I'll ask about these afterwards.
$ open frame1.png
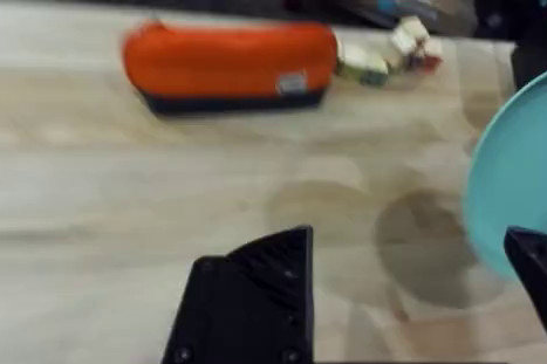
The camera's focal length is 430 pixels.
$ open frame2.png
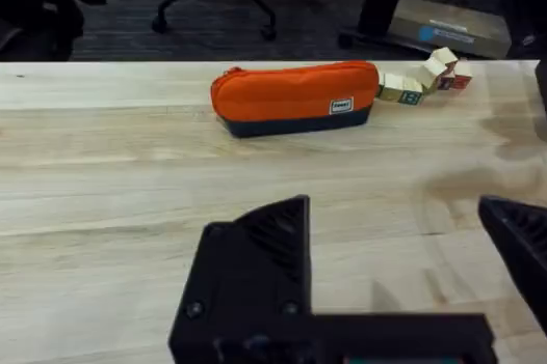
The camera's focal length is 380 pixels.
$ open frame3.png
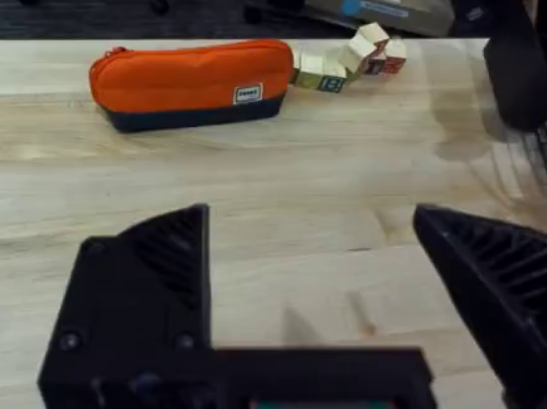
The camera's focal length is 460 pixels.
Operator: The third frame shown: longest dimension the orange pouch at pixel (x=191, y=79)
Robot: It's 0.231 m long.
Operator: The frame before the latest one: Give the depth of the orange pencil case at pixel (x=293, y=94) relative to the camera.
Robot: 0.496 m, roughly.
